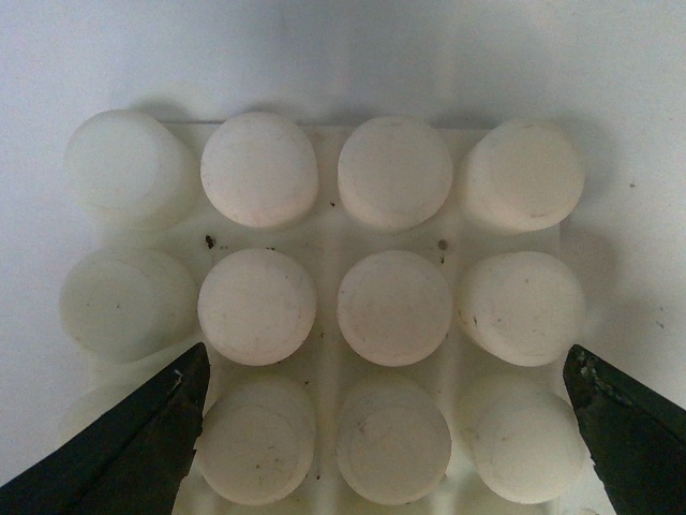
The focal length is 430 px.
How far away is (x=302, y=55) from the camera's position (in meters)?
0.12

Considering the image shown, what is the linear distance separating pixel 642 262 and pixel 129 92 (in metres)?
0.16

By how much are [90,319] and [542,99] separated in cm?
13.5

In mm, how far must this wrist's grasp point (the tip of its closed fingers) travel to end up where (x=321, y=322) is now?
17

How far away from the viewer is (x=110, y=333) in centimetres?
9.2

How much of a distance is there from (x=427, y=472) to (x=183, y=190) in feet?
0.27

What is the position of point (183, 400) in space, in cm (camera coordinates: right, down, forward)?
(-3.2, 2.8, 8.6)

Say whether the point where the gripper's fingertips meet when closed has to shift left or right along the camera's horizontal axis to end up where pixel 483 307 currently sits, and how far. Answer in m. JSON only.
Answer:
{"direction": "right", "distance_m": 0.023}

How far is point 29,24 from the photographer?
122 millimetres

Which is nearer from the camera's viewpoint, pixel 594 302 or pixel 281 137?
pixel 281 137

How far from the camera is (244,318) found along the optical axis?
0.294ft

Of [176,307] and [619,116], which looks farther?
[619,116]

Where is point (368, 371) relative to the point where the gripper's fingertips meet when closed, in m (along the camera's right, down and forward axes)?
(-0.002, 0.005, 0.007)

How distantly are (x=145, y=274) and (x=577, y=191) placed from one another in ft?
0.32

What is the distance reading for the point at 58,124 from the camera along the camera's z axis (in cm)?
12.0

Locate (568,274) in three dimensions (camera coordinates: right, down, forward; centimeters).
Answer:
(5.0, 0.2, 9.4)

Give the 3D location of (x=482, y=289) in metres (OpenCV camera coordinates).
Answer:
(0.031, 0.006, 0.095)

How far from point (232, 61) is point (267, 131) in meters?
0.04

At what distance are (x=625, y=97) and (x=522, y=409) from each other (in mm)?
100

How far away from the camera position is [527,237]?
107 millimetres

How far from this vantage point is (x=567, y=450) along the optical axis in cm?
9.1

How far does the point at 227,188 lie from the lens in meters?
0.09

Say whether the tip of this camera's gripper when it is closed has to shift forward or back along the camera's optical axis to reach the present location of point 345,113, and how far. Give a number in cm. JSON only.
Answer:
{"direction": "forward", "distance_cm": 2.4}

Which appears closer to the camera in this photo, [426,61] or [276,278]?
[276,278]

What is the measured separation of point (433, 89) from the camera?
0.13m
